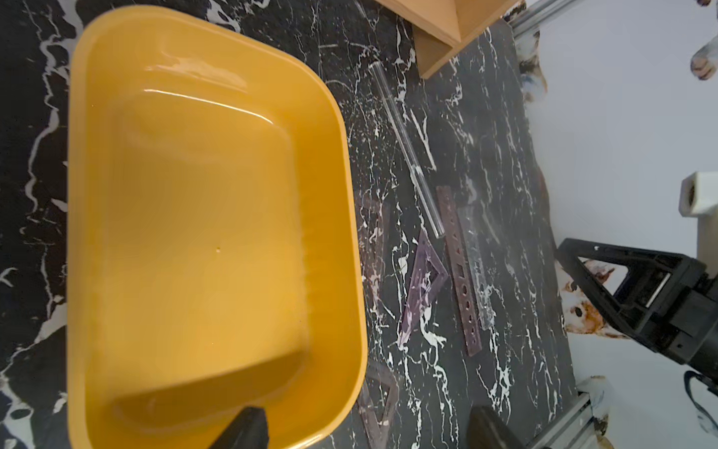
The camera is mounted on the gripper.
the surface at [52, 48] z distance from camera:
216mm.
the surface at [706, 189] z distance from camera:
271mm.
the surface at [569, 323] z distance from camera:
653mm.
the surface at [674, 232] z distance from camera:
541mm.
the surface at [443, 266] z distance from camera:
418mm.
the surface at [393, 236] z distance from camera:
373mm.
